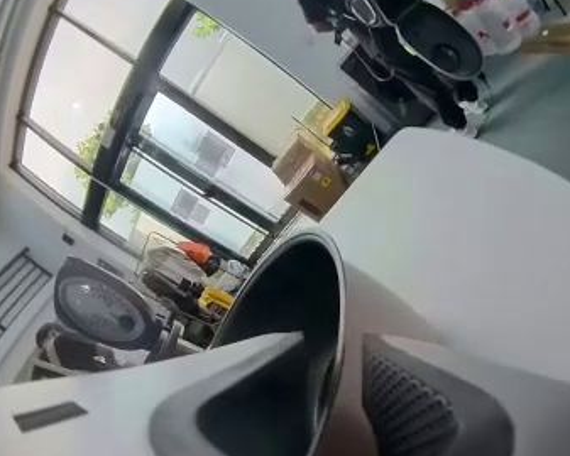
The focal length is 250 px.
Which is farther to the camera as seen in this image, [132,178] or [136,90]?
[132,178]

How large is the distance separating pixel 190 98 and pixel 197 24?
86.6 centimetres

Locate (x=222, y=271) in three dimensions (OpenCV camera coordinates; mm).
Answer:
(-960, 657, 3914)

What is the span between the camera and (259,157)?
3.14m

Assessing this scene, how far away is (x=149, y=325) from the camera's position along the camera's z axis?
59.4 centimetres

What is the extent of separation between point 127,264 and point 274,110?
3263 mm

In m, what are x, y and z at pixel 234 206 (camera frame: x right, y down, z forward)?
(-0.704, -0.287, 3.543)

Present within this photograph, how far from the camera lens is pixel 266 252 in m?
3.84

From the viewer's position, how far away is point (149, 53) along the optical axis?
2536 mm

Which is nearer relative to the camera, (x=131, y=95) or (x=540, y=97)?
(x=540, y=97)

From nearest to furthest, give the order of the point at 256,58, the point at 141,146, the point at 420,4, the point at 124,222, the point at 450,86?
the point at 420,4
the point at 450,86
the point at 256,58
the point at 141,146
the point at 124,222

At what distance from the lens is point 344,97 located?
246.3cm

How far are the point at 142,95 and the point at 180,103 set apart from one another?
0.51m

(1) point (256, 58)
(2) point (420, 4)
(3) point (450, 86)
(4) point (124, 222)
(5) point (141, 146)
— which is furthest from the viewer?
(4) point (124, 222)

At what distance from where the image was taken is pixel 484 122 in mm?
1162

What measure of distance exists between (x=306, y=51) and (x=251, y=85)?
773 mm

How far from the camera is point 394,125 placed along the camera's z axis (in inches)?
89.78

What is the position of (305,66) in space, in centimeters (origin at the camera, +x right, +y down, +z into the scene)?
(16.2, -166.9, 235.7)

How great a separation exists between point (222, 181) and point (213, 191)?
19.2cm

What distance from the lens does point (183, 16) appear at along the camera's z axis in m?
2.32

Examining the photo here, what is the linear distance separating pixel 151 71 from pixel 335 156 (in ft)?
7.98

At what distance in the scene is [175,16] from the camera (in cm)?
231.3

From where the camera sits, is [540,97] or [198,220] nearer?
[540,97]
